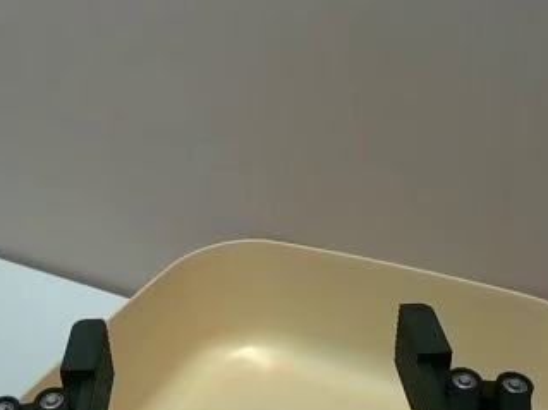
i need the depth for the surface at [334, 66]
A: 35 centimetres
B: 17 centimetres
A
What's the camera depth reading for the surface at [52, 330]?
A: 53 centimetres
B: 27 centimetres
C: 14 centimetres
A
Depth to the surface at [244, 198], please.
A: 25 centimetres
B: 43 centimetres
B
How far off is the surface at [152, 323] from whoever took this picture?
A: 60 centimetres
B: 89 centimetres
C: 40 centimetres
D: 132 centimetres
C
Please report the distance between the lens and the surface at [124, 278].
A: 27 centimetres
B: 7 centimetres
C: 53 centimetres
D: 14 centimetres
C
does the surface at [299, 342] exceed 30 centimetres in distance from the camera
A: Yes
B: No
A
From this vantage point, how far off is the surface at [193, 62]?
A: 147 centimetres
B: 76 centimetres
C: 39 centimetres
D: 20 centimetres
C
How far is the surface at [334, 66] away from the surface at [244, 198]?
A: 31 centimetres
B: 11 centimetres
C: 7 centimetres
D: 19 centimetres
B
